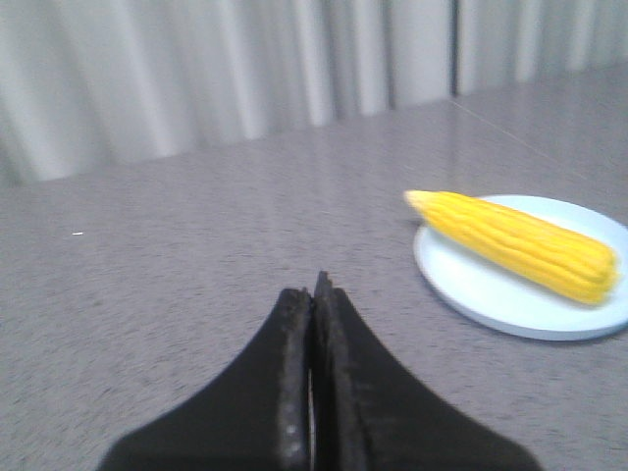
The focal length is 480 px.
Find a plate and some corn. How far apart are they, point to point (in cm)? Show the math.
Plate: at (485, 291), depth ~ 39.3 cm
Corn: at (572, 264), depth ~ 35.7 cm
Gap across the image ~ 5.7 cm
Depth gap = 39.3 - 35.7 = 3.6 cm
Total distance = sqrt(gap across the image**2 + depth gap**2) = sqrt(5.7**2 + 3.6**2) = 6.7 cm
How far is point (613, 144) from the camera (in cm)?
59.6
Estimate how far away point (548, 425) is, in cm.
29.6
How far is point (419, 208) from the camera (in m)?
0.452
